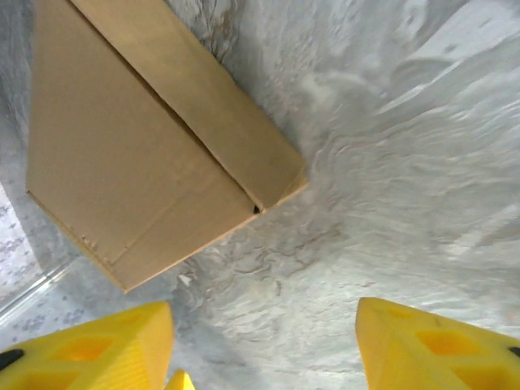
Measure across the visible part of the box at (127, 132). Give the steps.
Actual size ≈ 15.4 cm
Edges: (35, 30), (221, 236)
Size in pixels = √((221 − 35)² + (236 − 30)²) = 278 px
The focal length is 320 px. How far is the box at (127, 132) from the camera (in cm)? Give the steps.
Distance = focal length × actual size ÷ size in pixels = 320 × 15.4 ÷ 278 = 17.7 cm
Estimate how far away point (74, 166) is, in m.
0.24
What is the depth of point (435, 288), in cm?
20.2
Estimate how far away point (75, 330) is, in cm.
7.4
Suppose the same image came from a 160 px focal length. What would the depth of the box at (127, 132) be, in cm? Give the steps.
Distance = focal length × actual size ÷ size in pixels = 160 × 15.4 ÷ 278 = 8.9 cm
